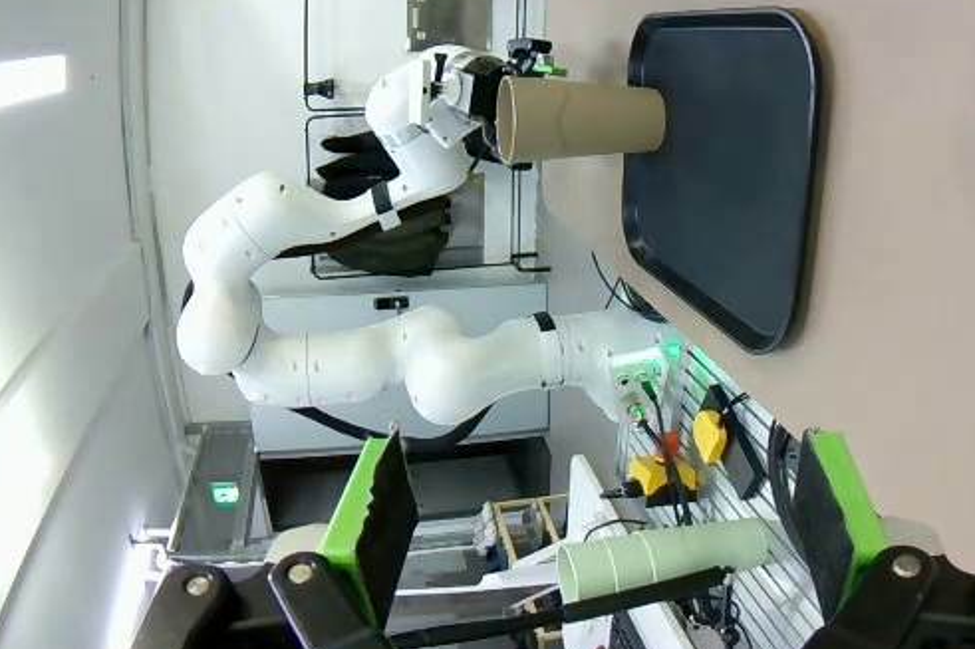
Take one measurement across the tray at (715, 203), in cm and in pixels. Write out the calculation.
Real size ≈ 26.3 cm
Edge pixels: (714, 322), (729, 11)
Apparent size = sqrt((729 - 714)^2 + (322 - 11)^2) = 311 px
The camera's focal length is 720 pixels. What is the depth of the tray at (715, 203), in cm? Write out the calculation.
Depth = focal length * real size / apparent size = 720 * 26.3 / 311 = 60.9 cm
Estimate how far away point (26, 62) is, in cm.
220.3
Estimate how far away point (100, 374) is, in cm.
285.6
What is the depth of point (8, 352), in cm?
202.3
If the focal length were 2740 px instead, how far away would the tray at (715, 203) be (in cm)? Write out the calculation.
Depth = focal length * real size / apparent size = 2740 * 26.3 / 311 = 231.7 cm
